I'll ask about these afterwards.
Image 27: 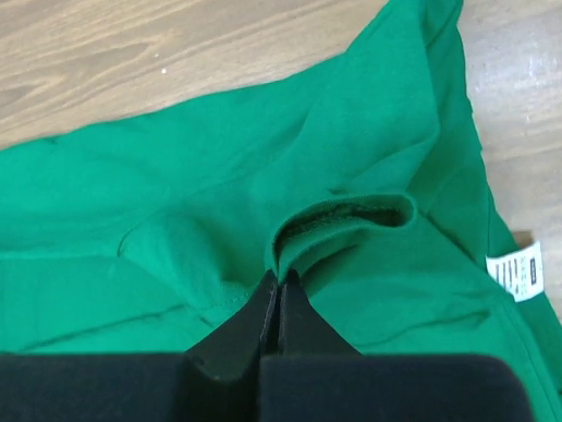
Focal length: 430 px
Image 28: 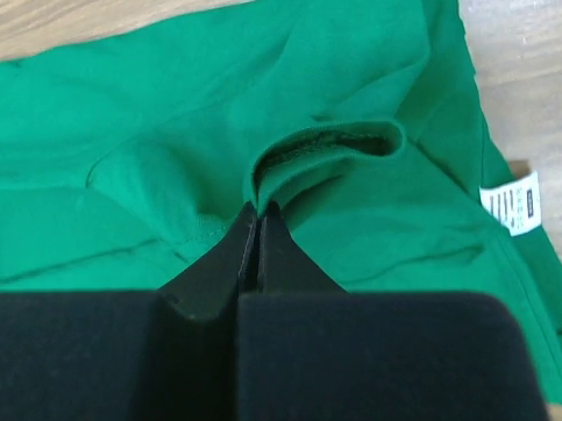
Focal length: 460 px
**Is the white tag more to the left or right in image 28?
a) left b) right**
b

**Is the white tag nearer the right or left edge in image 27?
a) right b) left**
a

